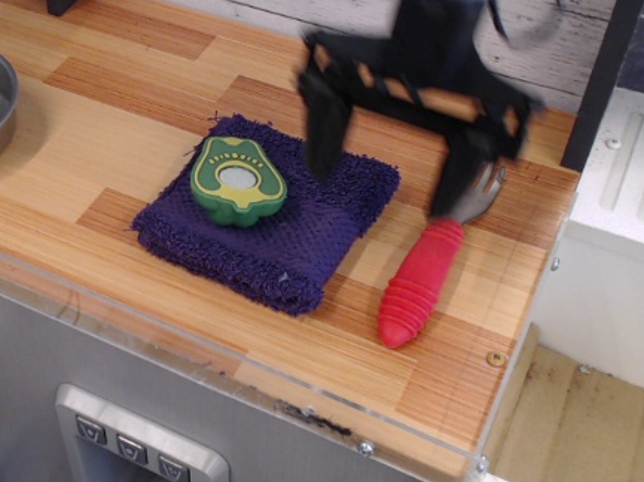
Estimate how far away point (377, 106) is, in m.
0.391
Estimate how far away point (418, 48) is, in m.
0.360
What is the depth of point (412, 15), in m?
0.353
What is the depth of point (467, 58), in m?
0.382
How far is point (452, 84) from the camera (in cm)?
36.9
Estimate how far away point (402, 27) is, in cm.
35.8
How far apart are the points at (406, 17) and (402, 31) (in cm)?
0.7
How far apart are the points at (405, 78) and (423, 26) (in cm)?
2.5
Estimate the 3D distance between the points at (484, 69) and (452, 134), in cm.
3.1
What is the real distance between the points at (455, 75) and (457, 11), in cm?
3.1
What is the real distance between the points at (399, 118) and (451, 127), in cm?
2.3
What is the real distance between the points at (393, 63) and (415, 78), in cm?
1.1
